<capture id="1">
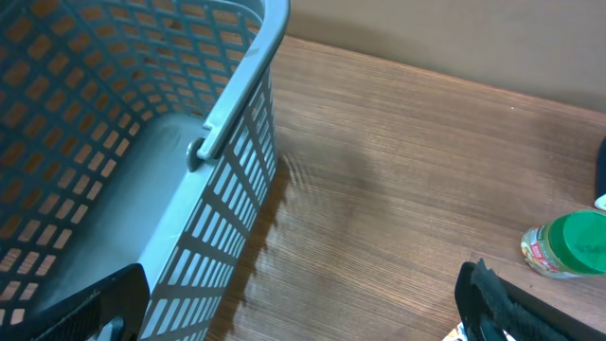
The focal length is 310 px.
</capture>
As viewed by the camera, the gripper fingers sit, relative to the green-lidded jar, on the left.
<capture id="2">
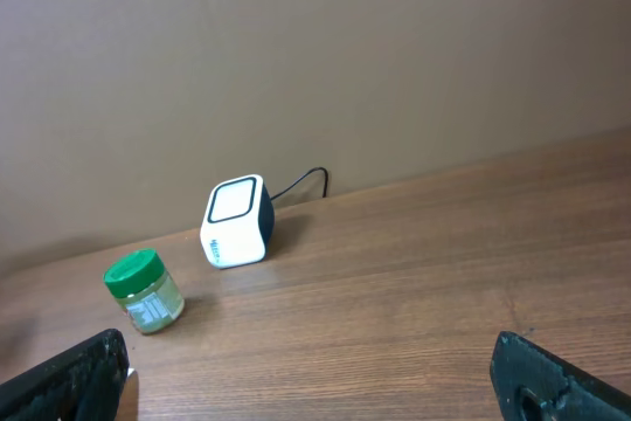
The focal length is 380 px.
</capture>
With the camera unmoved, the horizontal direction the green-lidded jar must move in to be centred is right.
